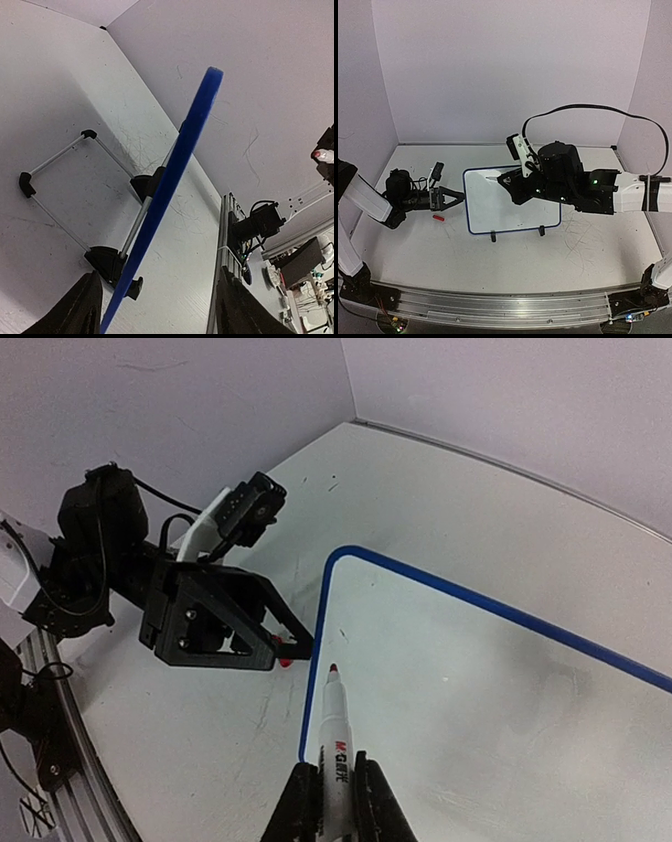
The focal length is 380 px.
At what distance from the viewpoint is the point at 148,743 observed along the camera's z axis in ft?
1.237

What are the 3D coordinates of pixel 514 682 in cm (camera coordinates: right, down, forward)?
(9.1, 4.7, 17.5)

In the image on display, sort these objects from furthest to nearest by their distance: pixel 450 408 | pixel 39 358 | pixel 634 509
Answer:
pixel 450 408
pixel 634 509
pixel 39 358

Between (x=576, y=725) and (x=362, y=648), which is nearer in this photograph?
(x=576, y=725)

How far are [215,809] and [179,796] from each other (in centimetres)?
4.5

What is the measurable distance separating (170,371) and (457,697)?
0.591 m

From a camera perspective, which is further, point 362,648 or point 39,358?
point 39,358

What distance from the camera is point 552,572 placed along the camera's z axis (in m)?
0.414

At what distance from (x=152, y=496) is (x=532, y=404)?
625mm

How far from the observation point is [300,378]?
2.177 ft

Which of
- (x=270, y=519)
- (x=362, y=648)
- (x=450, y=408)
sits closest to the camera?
(x=362, y=648)

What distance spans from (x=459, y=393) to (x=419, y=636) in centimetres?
54.2

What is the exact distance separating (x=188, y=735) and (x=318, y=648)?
227 mm

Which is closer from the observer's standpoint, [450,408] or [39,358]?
[39,358]

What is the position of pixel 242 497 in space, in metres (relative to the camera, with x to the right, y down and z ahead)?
(-0.067, -0.067, 0.262)

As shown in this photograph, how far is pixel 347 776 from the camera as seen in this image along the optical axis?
87mm

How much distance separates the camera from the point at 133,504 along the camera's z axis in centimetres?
26.0

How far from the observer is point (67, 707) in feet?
1.376

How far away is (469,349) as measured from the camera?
493 millimetres

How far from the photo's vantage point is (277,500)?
0.280 meters

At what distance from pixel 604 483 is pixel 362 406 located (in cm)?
52.3

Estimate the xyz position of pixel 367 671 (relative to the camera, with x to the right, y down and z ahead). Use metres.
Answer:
(0.019, 0.050, 0.230)

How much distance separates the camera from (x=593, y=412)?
0.410 m
